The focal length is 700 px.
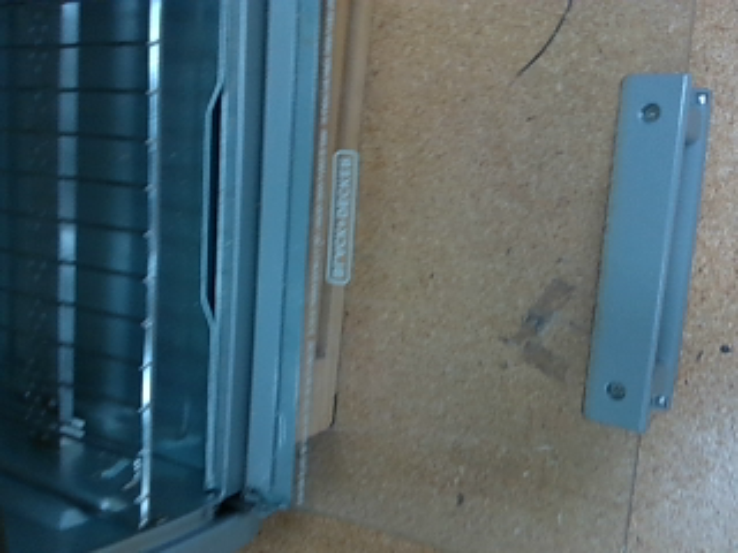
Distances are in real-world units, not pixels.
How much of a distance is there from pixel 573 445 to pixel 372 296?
0.13 metres

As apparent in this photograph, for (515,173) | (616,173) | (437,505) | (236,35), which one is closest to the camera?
(616,173)

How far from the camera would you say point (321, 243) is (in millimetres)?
327

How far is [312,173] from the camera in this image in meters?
0.32

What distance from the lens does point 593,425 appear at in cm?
33.2

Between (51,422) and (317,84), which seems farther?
(51,422)

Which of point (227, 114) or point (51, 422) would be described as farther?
point (51, 422)

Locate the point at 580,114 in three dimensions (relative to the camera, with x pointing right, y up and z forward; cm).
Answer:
(9.1, 7.3, 32.2)

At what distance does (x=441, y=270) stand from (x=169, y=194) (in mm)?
138

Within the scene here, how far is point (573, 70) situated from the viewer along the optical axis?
322mm

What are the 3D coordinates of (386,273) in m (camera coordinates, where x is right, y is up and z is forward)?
(0.003, 0.001, 0.379)

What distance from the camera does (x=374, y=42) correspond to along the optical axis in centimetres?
37.0

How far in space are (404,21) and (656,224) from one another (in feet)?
0.58

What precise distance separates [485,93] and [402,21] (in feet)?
0.20

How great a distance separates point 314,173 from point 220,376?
10.4cm

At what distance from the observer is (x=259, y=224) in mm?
328

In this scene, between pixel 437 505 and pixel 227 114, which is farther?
pixel 437 505

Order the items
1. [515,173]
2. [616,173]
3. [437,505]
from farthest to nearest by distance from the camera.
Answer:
[437,505] → [515,173] → [616,173]

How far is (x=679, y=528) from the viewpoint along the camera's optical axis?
31.7 cm

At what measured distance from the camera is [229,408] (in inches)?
13.05

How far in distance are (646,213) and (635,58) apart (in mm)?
92

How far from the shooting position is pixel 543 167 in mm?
333

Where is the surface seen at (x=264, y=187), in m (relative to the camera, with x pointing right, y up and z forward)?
(-0.054, 0.040, 0.324)
